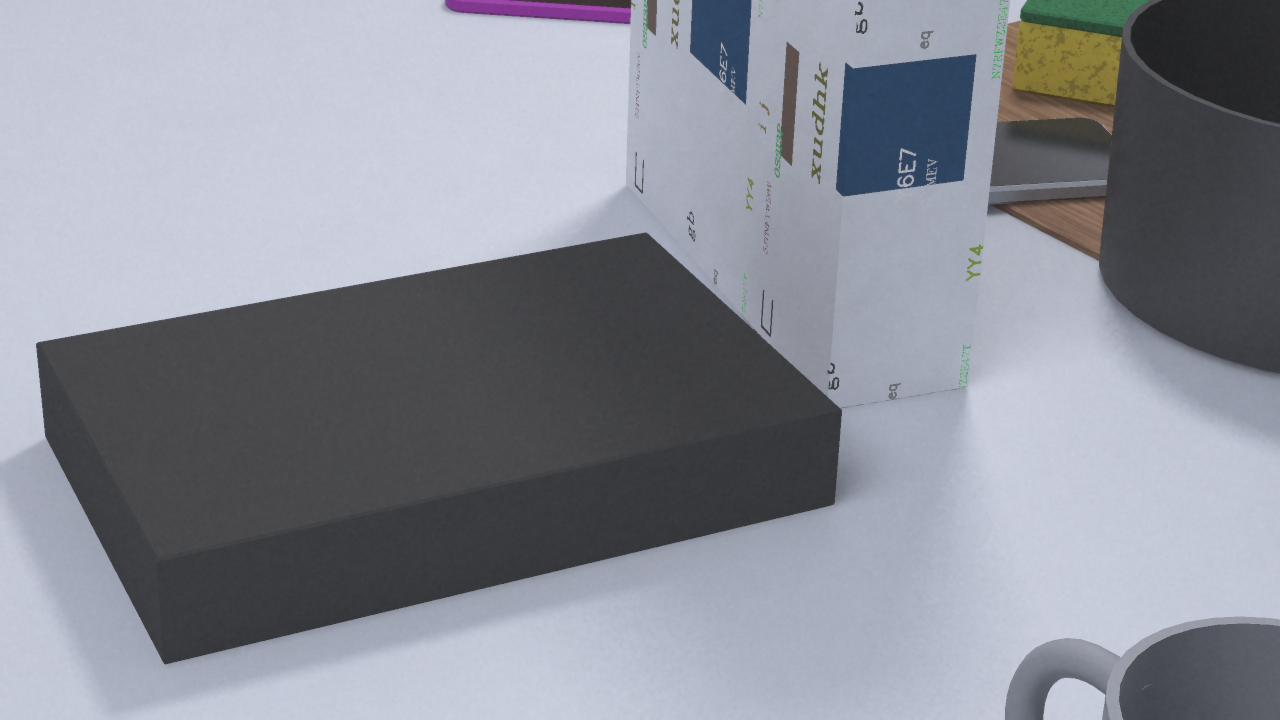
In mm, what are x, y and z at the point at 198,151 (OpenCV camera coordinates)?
(-189, -89, 1037)

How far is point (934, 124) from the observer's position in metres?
0.814

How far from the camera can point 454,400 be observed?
2.551 ft

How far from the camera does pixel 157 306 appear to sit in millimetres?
910

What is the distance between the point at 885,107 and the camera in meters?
0.804

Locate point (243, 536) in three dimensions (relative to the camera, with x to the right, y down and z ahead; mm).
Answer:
(-115, 51, 703)

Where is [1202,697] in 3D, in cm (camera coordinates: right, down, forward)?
(14.1, 8.4, 60.5)

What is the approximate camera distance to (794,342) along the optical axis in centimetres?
87.2

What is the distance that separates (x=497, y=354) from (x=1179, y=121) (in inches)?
10.41

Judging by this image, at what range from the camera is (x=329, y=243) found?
0.962 meters

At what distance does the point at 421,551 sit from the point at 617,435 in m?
0.074

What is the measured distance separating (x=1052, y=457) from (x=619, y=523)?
165mm

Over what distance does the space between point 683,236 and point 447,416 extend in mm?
221

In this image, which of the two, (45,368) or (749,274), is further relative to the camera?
(749,274)

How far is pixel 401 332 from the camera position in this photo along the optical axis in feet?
2.682

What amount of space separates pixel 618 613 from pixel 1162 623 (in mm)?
167

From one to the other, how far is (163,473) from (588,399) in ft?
0.453

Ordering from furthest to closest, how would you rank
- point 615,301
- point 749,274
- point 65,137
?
1. point 65,137
2. point 749,274
3. point 615,301

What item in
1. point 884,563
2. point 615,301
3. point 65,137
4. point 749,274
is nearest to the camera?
point 884,563

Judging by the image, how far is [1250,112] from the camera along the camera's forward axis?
1.003m

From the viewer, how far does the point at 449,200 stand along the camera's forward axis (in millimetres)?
1001

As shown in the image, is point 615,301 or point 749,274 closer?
point 615,301
